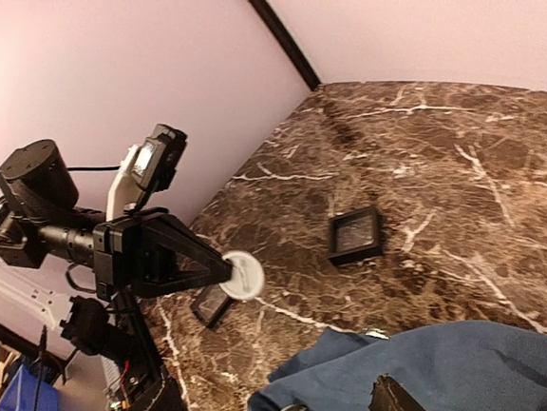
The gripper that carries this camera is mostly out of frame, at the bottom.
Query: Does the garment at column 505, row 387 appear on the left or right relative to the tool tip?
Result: Easy: right.
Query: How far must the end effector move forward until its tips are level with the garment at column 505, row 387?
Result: Around 3.8 cm to go.
